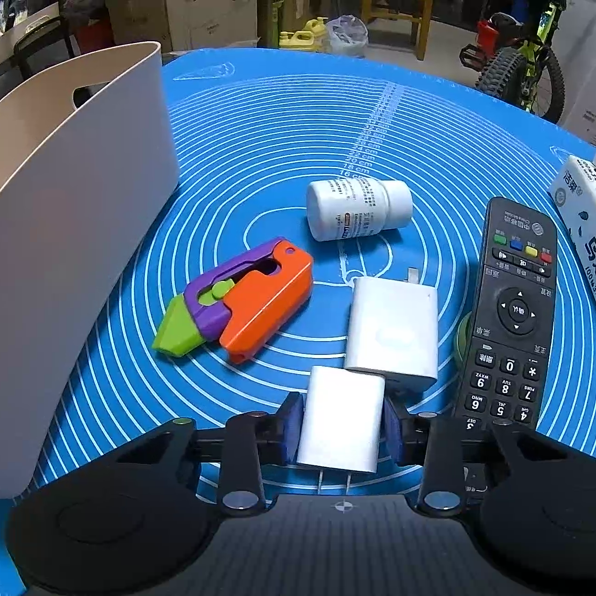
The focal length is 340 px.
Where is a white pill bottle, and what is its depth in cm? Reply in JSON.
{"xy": [357, 209], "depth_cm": 19.0}
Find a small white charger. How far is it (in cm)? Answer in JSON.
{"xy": [341, 420], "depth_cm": 13.0}
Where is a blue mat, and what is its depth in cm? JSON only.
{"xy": [277, 138], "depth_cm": 26.6}
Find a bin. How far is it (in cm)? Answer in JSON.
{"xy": [61, 220], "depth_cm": 11.6}
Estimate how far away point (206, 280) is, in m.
0.176
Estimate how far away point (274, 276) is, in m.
0.179
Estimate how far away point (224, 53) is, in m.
0.371
